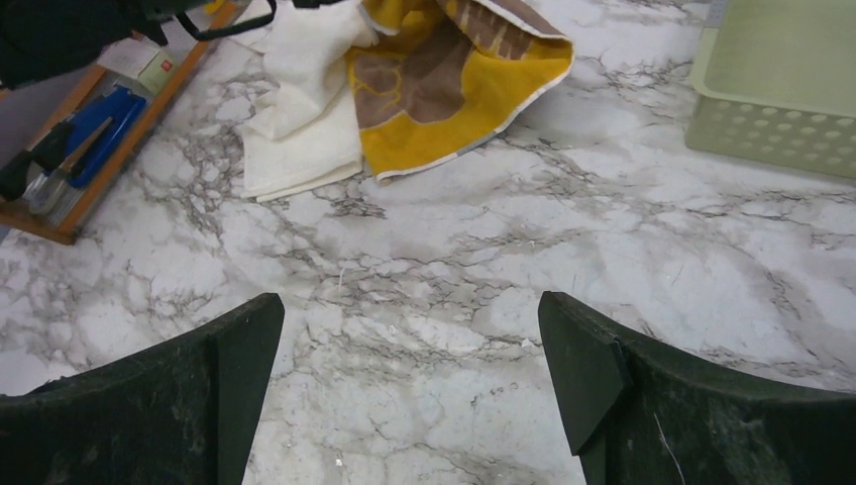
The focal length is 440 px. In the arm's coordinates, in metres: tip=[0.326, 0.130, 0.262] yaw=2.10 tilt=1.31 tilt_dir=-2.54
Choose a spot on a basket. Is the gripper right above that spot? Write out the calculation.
Basket: pixel (774, 68)
Spot straight below the gripper: (501, 382)
Gap right in the picture ≈ 0.274 m
Gap up in the picture ≈ 0.261 m
Picture right, in the arm's axes = (cos(yaw), sin(yaw)) = (cos(2.10), sin(2.10)) = (-0.505, 0.863)
Picture up, in the arm's axes = (-sin(yaw), cos(yaw)) = (-0.863, -0.505)
Move = gap right * picture right + gap up * picture up = 0.274 * (-0.505, 0.863) + 0.261 * (-0.863, -0.505) = (-0.364, 0.105) m
Target = tip + move = (0.326, 0.130) + (-0.364, 0.105) = (-0.038, 0.235) m
Length of the move = sqrt((-0.364)^2 + 0.105^2) = 0.379 m
Lined up (within 0.02 m)? 0.379 >= 0.02, so no
